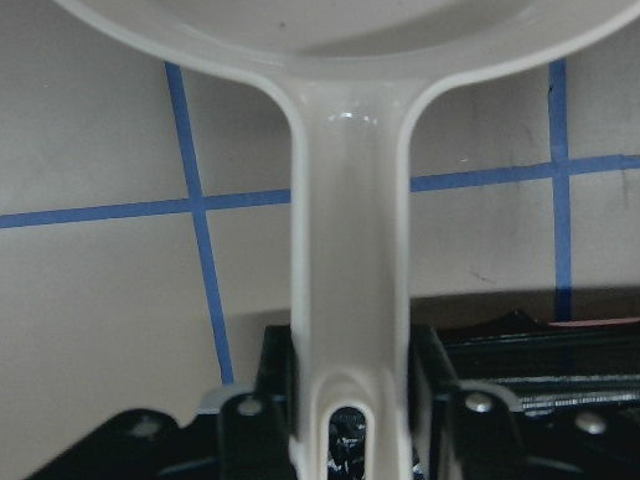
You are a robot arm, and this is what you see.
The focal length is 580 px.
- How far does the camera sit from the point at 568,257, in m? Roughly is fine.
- Approximately 0.38 m.
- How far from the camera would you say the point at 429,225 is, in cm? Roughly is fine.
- 39 cm, roughly.
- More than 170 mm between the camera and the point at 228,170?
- yes
